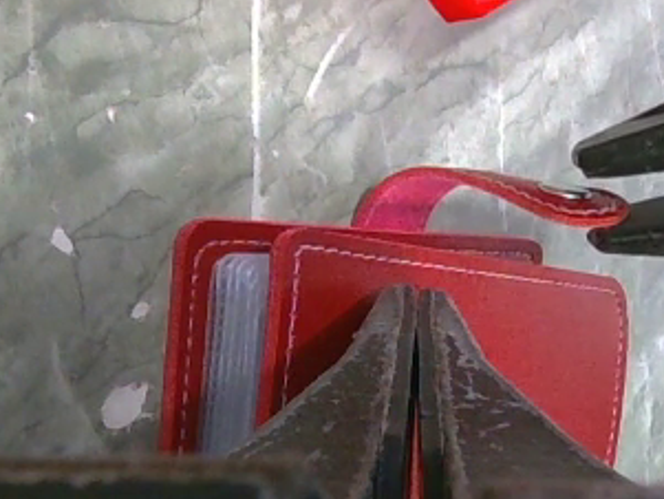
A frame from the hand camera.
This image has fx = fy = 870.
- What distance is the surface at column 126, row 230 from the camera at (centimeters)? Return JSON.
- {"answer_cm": 14.2}
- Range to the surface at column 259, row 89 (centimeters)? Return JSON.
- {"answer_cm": 15.8}
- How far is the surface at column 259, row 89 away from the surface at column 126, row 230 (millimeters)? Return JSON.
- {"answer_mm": 36}
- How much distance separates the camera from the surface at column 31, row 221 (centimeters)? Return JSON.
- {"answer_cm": 13.2}
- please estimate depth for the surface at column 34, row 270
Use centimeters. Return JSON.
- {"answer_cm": 13.3}
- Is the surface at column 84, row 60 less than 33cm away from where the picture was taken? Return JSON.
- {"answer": true}
